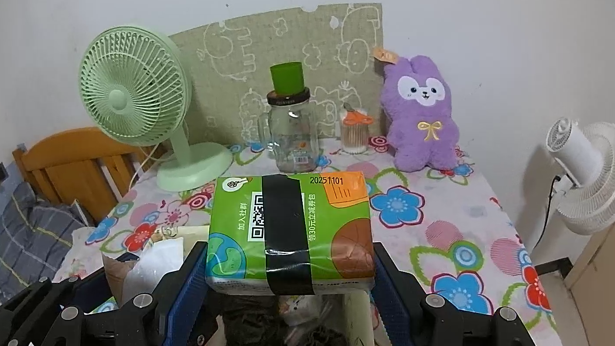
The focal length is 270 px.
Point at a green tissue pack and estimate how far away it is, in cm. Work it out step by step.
Pixel: (282, 234)
Edges: (209, 237), (370, 231)
Apparent size = √((370 - 209)² + (237 - 231)²) = 161 px
Real size ≈ 6.7 cm
Distance from the camera = focal length × real size / apparent size = 270 × 6.7 / 161 = 11.2 cm
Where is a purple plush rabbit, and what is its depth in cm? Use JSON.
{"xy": [415, 96], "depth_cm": 40.4}
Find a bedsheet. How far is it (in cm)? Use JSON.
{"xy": [444, 228], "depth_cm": 30.8}
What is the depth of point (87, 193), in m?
0.777
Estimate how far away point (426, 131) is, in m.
0.395
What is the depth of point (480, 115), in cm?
48.5
